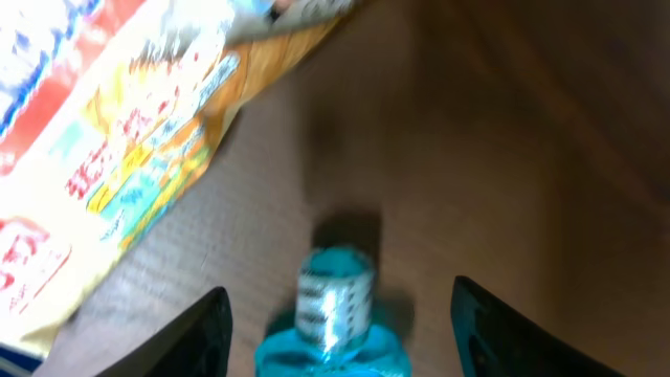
end effector tip to the bottle at (336, 346) distance	0.05 meters.
left or right the packet at (129, 78)	Left.
the packet at (129, 78) up/down offset (gripper frame)	0.06 meters up.
